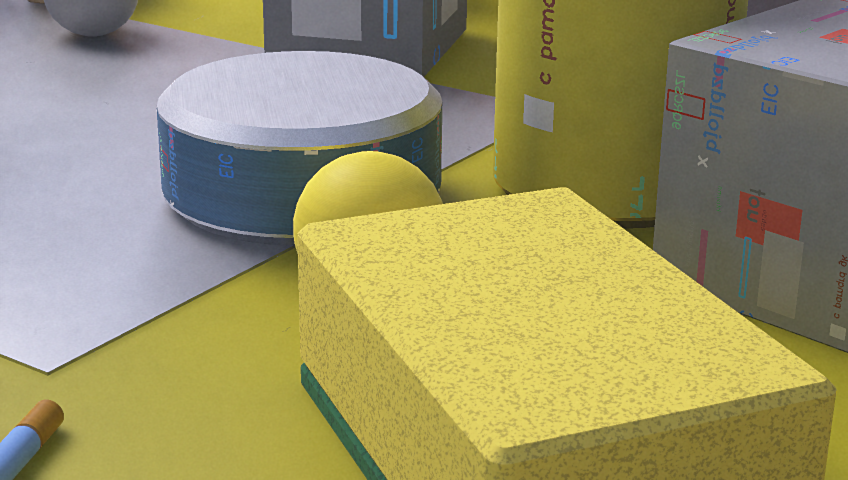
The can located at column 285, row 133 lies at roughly 16.0 inches from the camera.
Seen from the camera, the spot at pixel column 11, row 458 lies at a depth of 12.0 inches.
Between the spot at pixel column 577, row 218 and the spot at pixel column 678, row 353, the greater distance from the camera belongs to the spot at pixel column 577, row 218.
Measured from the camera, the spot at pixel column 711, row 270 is 15.2 inches away.
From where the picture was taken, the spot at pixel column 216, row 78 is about 17.7 inches away.
